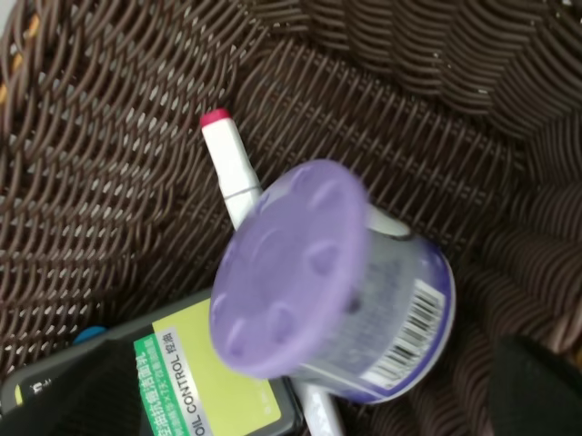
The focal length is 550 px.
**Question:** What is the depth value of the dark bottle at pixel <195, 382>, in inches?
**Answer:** 7.3

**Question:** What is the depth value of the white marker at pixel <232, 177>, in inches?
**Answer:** 8.6

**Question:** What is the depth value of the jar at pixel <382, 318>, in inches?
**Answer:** 5.5

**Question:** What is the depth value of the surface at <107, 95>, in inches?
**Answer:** 7.4

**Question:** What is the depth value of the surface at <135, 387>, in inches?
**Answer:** 4.8

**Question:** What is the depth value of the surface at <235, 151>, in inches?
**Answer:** 8.6

